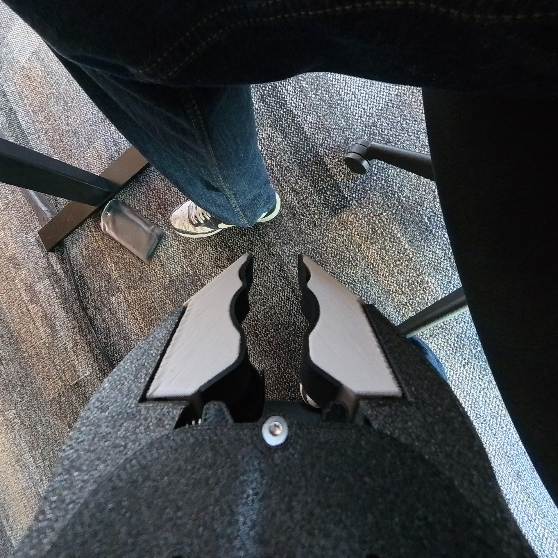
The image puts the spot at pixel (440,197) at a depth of 19.6 centimetres.
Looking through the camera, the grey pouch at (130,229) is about 69.9 centimetres away.
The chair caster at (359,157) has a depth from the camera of 50.8 centimetres.
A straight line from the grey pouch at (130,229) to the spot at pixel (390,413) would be 81.6 centimetres long.
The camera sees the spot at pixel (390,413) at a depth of 5.8 centimetres.
